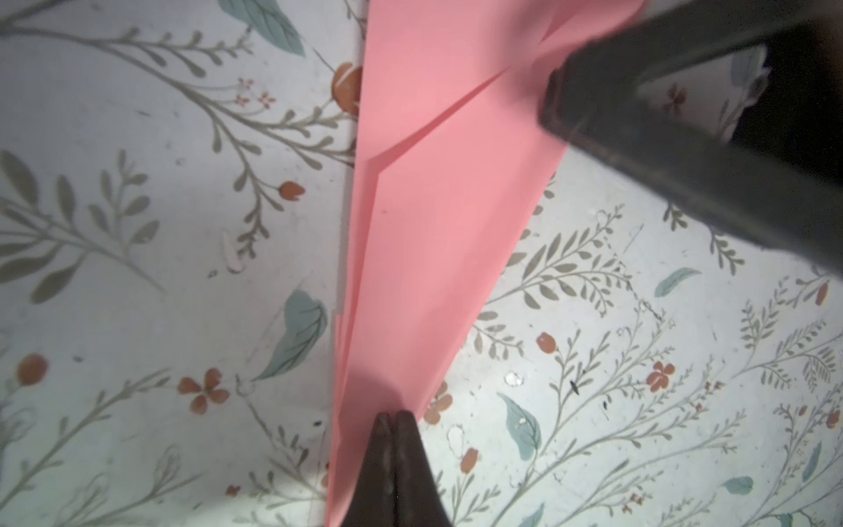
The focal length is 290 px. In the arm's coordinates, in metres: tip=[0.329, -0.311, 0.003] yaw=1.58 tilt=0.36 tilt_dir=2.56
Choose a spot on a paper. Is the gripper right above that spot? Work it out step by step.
Paper: pixel (458, 158)
Where the gripper would land: (391, 420)
Offset right in the picture ≈ 0.021 m
Offset up in the picture ≈ 0.080 m
Picture right, in the arm's axes = (cos(yaw), sin(yaw)) = (cos(1.58), sin(1.58)) = (-0.009, 1.000)
Picture up, in the arm's axes = (-sin(yaw), cos(yaw)) = (-1.000, -0.009)
Move = offset right × picture right + offset up × picture up = 0.021 × (-0.009, 1.000) + 0.080 × (-1.000, -0.009) = (-0.080, 0.020) m
New position = tip + move = (0.329, -0.311) + (-0.080, 0.020) = (0.249, -0.291) m
Length of the move = √((-0.080)² + 0.020²) = 0.082 m
Lined up (within 0.02 m)? 0.082 ≥ 0.02, so no
